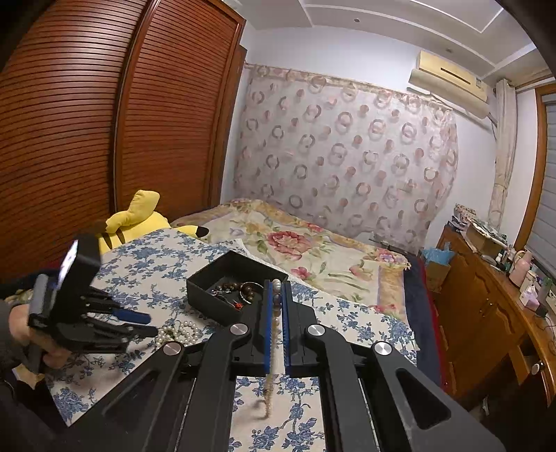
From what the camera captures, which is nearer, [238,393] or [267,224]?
[238,393]

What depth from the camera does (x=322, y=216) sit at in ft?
7.183

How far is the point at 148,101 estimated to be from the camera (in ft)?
2.346

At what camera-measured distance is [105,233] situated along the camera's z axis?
1.830 feet

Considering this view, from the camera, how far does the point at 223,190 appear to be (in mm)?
2501

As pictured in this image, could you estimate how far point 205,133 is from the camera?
118.8 cm

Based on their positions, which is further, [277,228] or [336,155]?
[336,155]

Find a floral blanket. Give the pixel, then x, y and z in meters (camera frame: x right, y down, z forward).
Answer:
(312, 250), at (0.205, 0.092, 1.210)

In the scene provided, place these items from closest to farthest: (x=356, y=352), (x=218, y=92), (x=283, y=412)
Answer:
(x=356, y=352)
(x=283, y=412)
(x=218, y=92)

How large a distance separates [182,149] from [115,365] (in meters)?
1.152

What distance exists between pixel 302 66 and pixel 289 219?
167.1 cm

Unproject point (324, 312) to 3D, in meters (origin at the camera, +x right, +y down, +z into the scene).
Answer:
(0.090, 0.148, 0.386)

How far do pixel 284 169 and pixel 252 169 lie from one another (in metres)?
0.365

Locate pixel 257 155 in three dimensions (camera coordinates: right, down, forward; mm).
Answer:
(-213, -858, 2211)

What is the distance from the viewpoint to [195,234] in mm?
818

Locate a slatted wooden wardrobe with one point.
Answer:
(87, 138)

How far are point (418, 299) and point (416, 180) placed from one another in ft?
4.237

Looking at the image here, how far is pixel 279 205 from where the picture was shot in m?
2.318

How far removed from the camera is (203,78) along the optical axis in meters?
0.951
